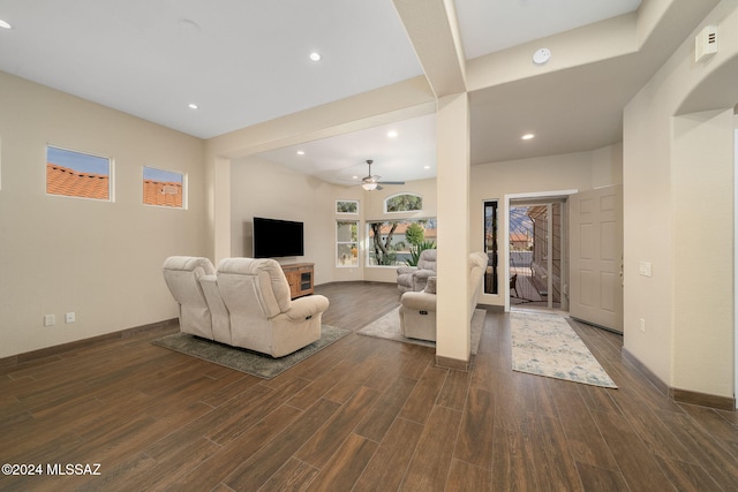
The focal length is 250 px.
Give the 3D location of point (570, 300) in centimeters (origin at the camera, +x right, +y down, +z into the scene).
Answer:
(348, 94, 438)

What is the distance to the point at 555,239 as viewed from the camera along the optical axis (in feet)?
17.9

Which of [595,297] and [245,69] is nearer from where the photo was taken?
[245,69]

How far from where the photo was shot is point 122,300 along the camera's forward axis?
359 cm

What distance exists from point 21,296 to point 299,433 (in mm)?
3649

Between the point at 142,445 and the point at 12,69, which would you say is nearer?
the point at 142,445

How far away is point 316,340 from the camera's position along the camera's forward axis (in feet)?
10.8

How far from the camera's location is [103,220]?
11.2 ft

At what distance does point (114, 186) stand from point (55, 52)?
156 cm

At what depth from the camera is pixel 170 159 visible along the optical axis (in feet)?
13.5

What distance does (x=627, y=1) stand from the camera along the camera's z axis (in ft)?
6.26

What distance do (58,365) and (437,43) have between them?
4816 mm

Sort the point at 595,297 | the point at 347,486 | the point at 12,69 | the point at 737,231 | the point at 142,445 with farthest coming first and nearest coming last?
1. the point at 595,297
2. the point at 12,69
3. the point at 737,231
4. the point at 142,445
5. the point at 347,486

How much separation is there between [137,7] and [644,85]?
4.60 metres

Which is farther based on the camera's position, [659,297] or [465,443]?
[659,297]

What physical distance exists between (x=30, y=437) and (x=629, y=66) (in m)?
5.37

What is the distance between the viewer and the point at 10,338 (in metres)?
2.74

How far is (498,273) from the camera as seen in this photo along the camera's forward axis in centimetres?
501

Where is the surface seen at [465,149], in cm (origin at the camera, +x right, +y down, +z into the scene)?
(95, -96, 251)

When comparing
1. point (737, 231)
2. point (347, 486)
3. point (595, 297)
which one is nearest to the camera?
point (347, 486)

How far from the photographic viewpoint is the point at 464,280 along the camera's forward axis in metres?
2.52

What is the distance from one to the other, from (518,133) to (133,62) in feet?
15.6

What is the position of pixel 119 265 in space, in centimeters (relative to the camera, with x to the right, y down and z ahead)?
(-351, 28, 356)
